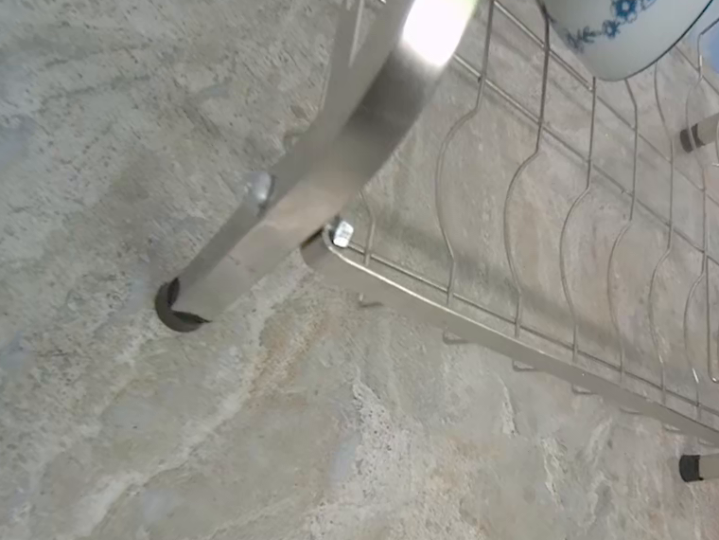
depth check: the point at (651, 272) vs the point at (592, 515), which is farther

the point at (651, 272)

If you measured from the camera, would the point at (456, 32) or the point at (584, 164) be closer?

the point at (456, 32)

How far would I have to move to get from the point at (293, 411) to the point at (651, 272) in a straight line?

approximately 25.7 centimetres

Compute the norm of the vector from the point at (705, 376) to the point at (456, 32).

approximately 35.5 centimetres

